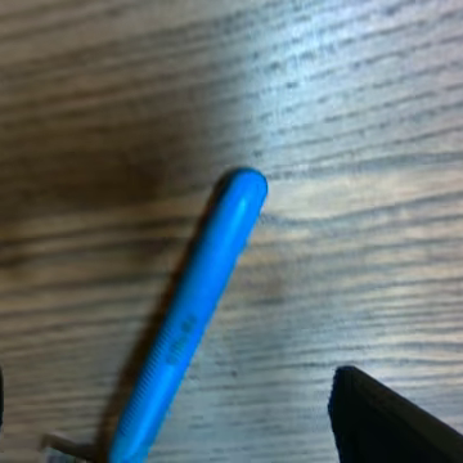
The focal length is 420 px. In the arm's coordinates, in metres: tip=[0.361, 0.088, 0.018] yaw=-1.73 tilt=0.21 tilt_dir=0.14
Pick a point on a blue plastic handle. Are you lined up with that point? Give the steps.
Blue plastic handle: at (199, 283)
Spot straight below the gripper: (171, 338)
Offset right in the picture ≈ 0.007 m
Offset up in the picture ≈ 0.016 m
Picture right, in the arm's axes = (cos(yaw), sin(yaw)) = (cos(-1.73), sin(-1.73)) = (-0.159, -0.987)
Picture up, in the arm's axes = (-sin(yaw), cos(yaw)) = (0.987, -0.159)
Move = offset right × picture right + offset up × picture up = 0.007 × (-0.159, -0.987) + 0.016 × (0.987, -0.159) = (0.015, -0.009) m
Goal = tip + move = (0.361, 0.088) + (0.015, -0.009) = (0.376, 0.079) m
Length of the move = √(0.015² + (-0.009)²) = 0.017 m
Lined up (within 0.02 m)? 0.017 < 0.02, so yes
